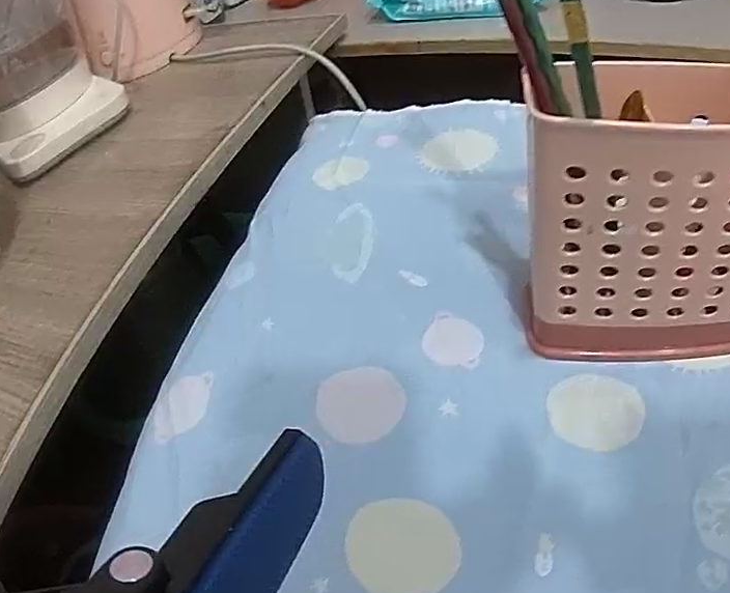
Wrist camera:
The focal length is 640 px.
[request] From where this photo was taken, how far away is the pale blue cloth at 443,564? (Unit: millimetres)
[reply] 271
[request] What is the distance between the camera and the pink perforated utensil holder at 686,232? (Unit: millimetres)
[reply] 265
[request] Which sits further from the lens, the surface at 342,439 or the surface at 682,174?
[reply] surface at 342,439
[request] What's the z-distance of the surface at 311,5 from the camera? (Unit: millimetres)
[reply] 780
[request] What's the depth to the surface at 726,397? (Unit: millimetres)
[reply] 291
[request] Guess how far the surface at 285,419 is from the lens. (Unit: millimetres)
[reply] 344
[request] What is the depth value of the surface at 566,7? (Unit: millimetres)
[reply] 195
[request] Next, the distance between the surface at 726,397 and the pale blue cloth at 443,564. (Unit: millimetres)
[reply] 169
